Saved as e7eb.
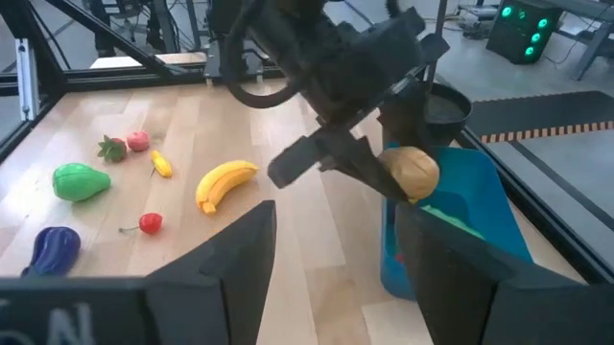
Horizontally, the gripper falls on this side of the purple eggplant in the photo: right
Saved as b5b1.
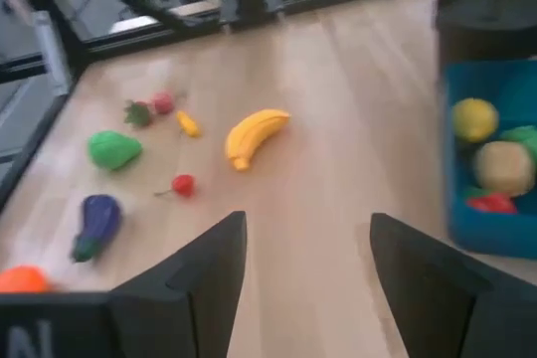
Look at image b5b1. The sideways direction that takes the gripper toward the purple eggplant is left.
